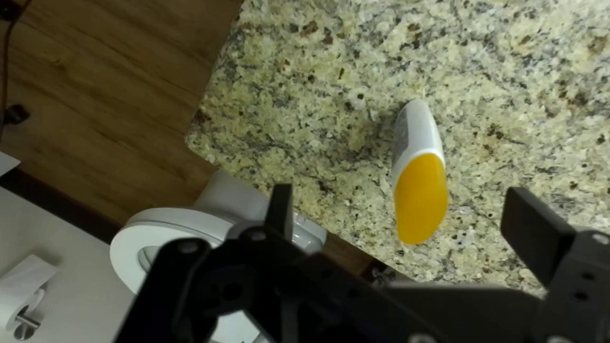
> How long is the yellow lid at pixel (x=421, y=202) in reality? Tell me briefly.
The actual length of the yellow lid at pixel (x=421, y=202) is close to 4.0 centimeters.
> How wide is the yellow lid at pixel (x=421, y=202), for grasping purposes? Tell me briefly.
The physical width of the yellow lid at pixel (x=421, y=202) comes out to 2.6 centimeters.
